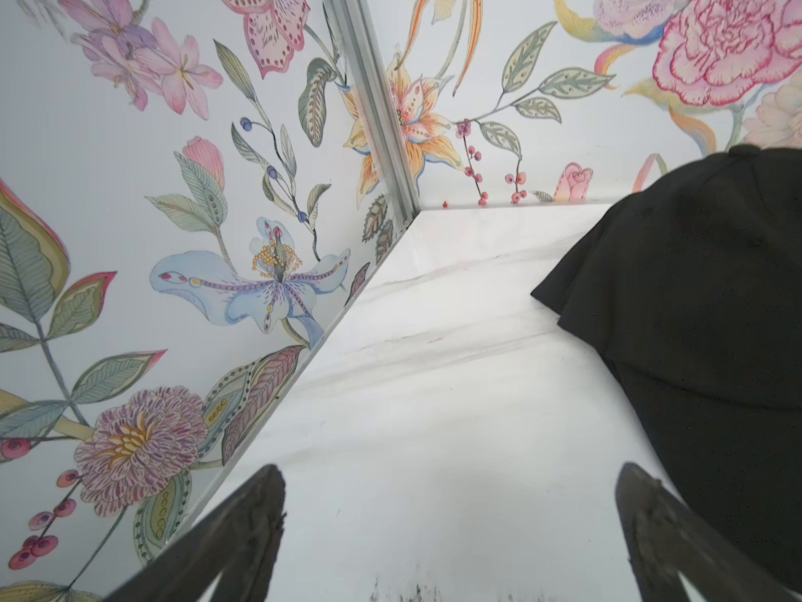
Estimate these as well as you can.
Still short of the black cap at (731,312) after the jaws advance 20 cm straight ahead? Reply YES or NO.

NO.

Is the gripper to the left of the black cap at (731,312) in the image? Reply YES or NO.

YES.

